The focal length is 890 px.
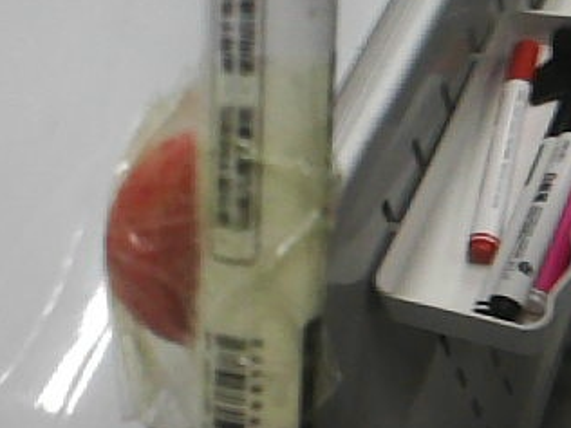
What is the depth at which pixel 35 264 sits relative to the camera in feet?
0.789

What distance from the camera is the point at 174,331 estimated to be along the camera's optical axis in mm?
95

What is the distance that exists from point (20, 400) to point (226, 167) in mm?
167

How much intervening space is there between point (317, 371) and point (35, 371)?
0.160m

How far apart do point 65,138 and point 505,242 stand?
0.825 feet

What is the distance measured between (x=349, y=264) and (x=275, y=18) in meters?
0.348

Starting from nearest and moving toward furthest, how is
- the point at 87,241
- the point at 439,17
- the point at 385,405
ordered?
the point at 87,241 → the point at 439,17 → the point at 385,405

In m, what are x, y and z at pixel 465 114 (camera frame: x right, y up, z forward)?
(0.100, 0.055, 0.502)

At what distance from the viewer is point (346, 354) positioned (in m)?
0.434

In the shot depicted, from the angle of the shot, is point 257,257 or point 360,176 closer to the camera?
point 257,257

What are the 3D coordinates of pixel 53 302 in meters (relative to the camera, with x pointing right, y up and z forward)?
(-0.063, -0.024, 0.239)

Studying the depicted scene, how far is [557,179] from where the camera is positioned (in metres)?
0.443

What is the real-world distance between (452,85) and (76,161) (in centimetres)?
29.4

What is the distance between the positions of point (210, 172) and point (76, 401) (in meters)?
0.167

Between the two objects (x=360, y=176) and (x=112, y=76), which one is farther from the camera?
(x=360, y=176)

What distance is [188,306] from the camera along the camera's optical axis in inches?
3.61

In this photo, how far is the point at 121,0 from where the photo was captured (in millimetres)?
272

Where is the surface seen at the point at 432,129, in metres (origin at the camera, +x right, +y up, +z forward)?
(0.079, 0.045, 0.482)

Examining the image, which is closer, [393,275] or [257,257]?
[257,257]

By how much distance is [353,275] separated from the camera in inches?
16.88

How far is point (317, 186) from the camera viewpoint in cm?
8.4

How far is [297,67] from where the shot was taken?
8.1cm

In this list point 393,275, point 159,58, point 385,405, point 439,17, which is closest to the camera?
point 159,58
